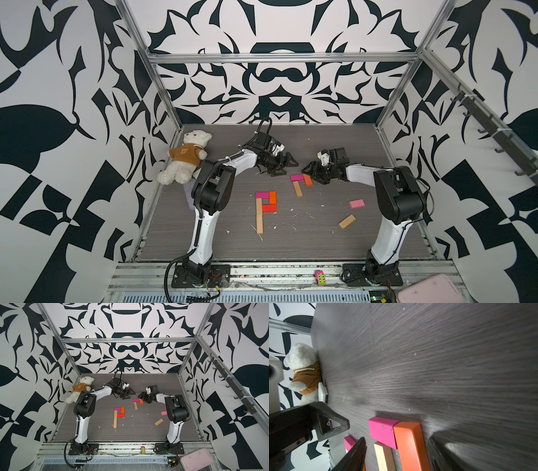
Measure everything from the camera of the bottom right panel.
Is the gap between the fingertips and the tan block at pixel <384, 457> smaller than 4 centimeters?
no

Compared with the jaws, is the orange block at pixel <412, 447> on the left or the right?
right

